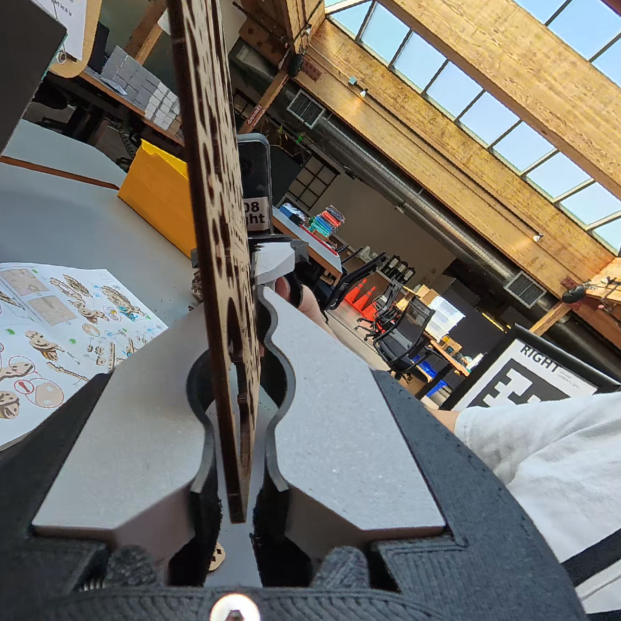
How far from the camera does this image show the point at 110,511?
0.06 metres

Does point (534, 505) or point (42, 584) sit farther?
point (534, 505)

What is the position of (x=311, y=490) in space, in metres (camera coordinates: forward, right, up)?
(0.069, 0.000, -0.030)

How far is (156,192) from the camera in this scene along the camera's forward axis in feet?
2.23

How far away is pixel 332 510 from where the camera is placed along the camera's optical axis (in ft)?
0.21

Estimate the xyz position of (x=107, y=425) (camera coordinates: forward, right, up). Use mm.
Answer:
(76, -40, -23)

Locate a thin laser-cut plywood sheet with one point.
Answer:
(205, 112)

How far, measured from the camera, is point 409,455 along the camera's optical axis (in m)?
0.08

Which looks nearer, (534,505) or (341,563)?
(341,563)

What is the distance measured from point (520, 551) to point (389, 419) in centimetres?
2.9

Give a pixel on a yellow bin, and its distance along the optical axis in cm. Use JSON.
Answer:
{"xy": [159, 188], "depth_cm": 67.8}

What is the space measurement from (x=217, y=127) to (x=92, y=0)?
558 mm

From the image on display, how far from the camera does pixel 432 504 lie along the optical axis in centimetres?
6.9

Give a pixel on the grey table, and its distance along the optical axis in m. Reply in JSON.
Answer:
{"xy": [51, 220], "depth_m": 0.428}

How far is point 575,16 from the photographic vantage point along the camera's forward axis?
500.8 centimetres

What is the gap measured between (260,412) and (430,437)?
14.15 inches

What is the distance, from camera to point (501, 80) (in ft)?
13.88

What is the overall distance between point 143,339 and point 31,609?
0.34m

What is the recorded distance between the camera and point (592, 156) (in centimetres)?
427.4

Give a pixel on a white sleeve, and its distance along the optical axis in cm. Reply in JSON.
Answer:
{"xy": [543, 453], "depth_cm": 42.5}
